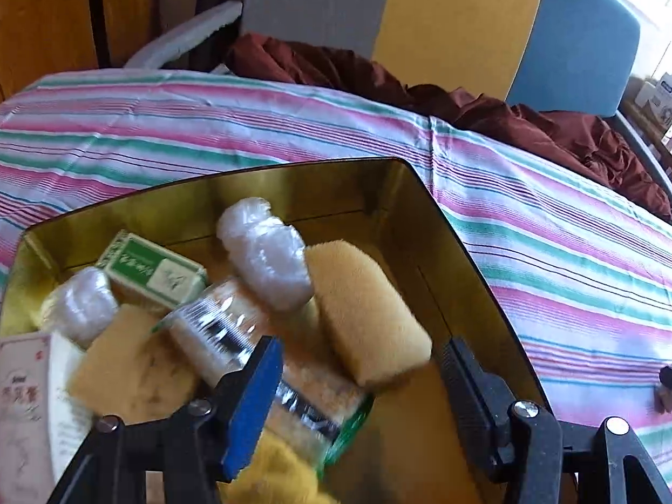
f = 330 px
Quick check: width of the yellow sponge at pixel <379, 338>? Measure in cm. Leave out the unit.
4

What's the overall length of the yellow sponge at pixel <379, 338>? Measure in cm. Leave out the unit.
7

i need the depth for the yellow sponge at pixel <379, 338>
Measure in cm. Leave out the unit.
14

